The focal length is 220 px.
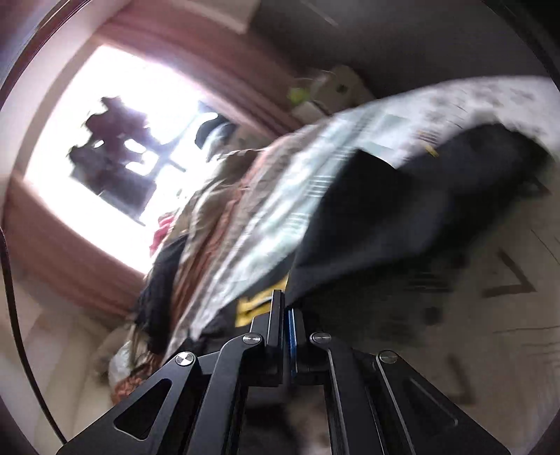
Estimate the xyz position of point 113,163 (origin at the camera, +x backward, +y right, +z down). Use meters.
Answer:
(-1.411, -1.525, -0.683)

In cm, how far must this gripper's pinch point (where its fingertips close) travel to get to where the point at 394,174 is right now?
15.9

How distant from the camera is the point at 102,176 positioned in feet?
4.328

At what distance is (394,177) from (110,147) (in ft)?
7.237

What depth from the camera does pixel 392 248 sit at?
15.6 centimetres

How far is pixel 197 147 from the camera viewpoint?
169.8cm

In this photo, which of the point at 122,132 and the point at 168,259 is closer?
the point at 168,259

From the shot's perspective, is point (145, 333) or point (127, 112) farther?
point (127, 112)

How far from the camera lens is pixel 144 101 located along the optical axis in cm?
170.8

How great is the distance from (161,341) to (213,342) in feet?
1.643

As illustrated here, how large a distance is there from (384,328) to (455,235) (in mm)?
99

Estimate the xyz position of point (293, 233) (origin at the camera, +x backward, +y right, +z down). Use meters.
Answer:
(-0.374, 0.021, -0.010)

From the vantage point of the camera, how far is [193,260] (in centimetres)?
78.5

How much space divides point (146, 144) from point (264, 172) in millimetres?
1622

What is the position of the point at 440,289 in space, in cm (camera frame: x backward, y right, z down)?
(-13.1, 12.3, 3.9)

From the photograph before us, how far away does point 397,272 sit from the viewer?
0.158 meters

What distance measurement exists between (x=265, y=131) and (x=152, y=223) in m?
1.594

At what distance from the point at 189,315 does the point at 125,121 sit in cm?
191.3

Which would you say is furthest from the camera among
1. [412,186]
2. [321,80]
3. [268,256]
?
[321,80]

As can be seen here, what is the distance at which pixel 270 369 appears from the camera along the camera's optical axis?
0.065 metres

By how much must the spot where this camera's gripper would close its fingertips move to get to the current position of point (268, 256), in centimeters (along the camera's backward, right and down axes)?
(-27.8, -2.6, -0.5)

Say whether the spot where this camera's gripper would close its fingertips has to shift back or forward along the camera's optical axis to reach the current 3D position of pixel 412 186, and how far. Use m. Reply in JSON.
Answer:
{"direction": "forward", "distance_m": 0.048}

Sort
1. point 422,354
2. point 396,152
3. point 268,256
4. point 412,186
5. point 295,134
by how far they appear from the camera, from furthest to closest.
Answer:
1. point 295,134
2. point 268,256
3. point 396,152
4. point 412,186
5. point 422,354

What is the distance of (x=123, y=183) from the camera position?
1435 mm

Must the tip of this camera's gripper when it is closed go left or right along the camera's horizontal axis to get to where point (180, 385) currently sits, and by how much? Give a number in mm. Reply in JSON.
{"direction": "left", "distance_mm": 31}

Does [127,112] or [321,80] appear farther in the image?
[127,112]

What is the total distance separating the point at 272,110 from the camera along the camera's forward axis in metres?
1.276
